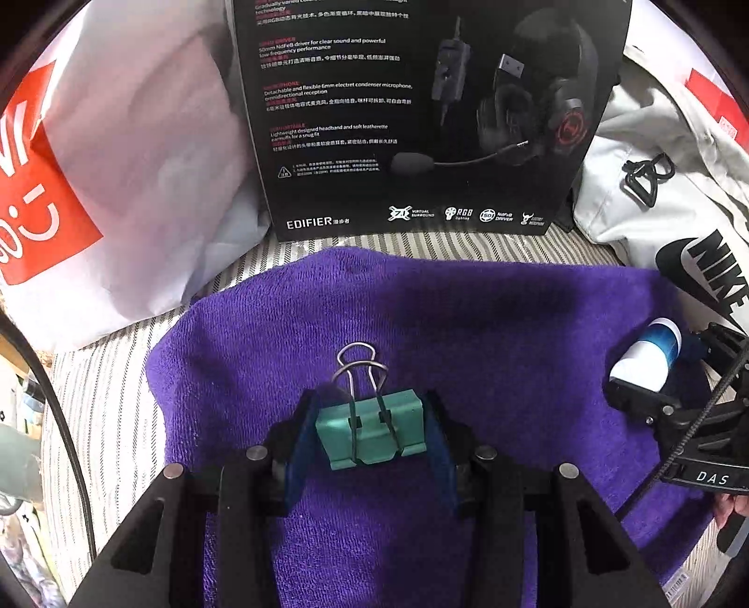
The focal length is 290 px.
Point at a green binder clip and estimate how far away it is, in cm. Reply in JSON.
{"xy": [378, 429], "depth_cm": 10.4}
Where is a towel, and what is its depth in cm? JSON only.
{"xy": [516, 347], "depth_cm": 13.9}
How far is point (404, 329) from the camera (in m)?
0.130
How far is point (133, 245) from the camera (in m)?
0.092
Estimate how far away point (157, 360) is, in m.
0.104
